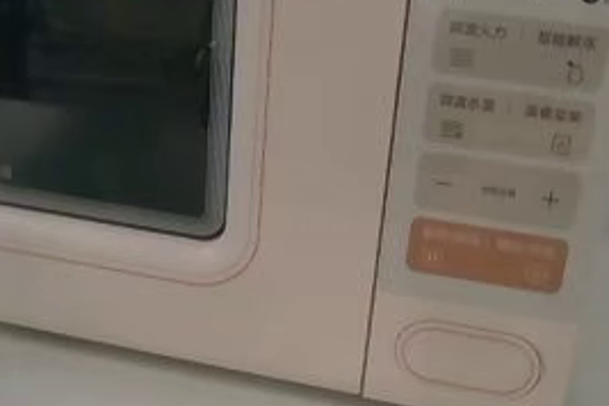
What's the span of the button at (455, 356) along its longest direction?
~56 millimeters
